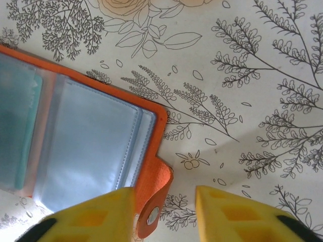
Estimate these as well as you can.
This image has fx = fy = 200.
Q: How far should the end effector advance along its axis to be level with the teal card at (14, 126), in inches? No need to be exact. Just the number.
A: 2
Q: how much do we shift the wrist sideways to center the fingers on the teal card at (14, 126)
(in inches) No need to be exact. Just the number. Count right as positive.
A: -4
Q: In image space from the wrist cam, does the gripper go up or down toward the teal card at (14, 126)?
A: up
